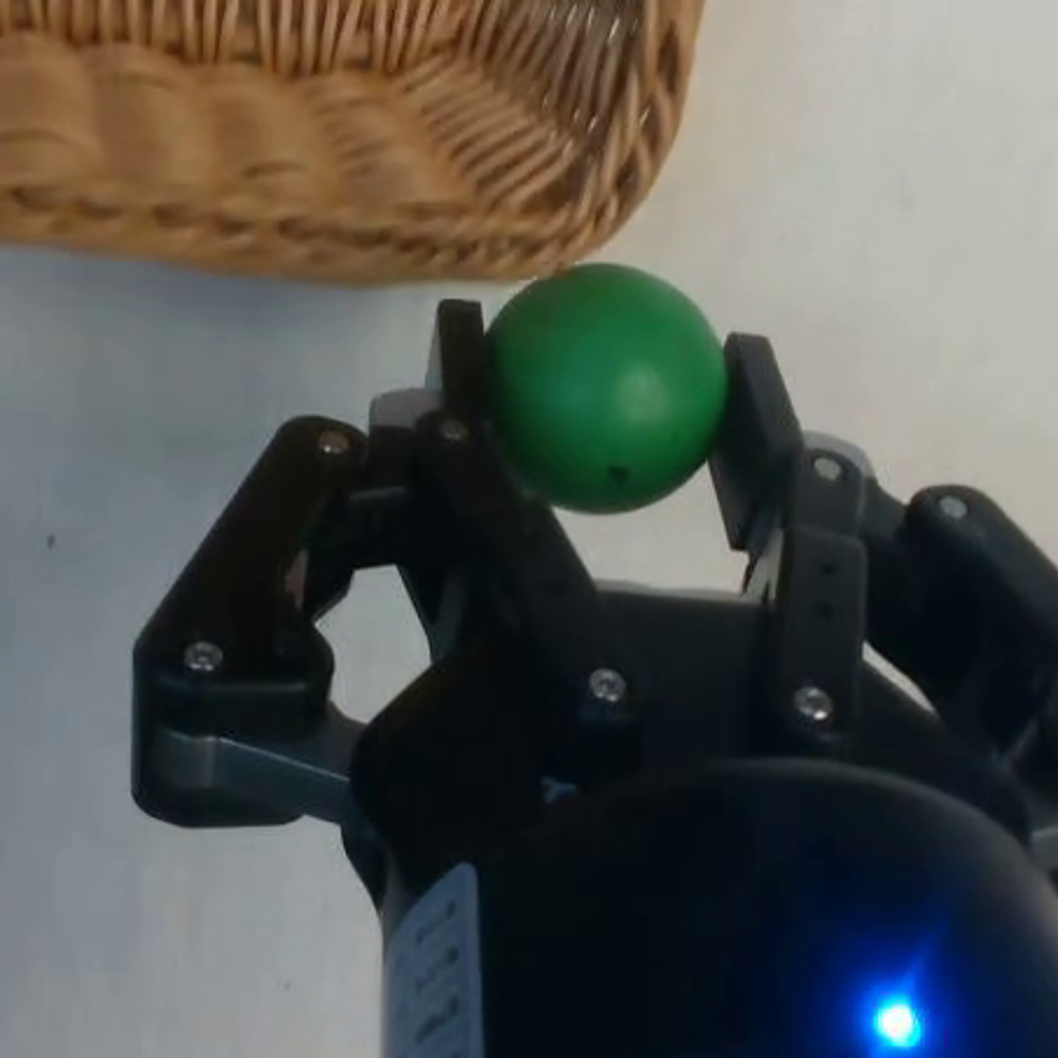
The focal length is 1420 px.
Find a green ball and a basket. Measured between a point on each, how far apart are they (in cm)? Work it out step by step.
Green ball: at (608, 379), depth ≈ 20.9 cm
Basket: at (360, 141), depth ≈ 30.3 cm
Offset in the image plane ≈ 7.6 cm
Depth offset = 30.3 - 20.9 = 9.4 cm
Distance = sqrt(offset in the image plane^2 + depth offset^2) = sqrt(7.6^2 + 9.4^2) = 12.1 cm
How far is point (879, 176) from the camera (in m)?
0.366
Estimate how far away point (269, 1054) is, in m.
0.472
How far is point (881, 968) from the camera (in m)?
0.106
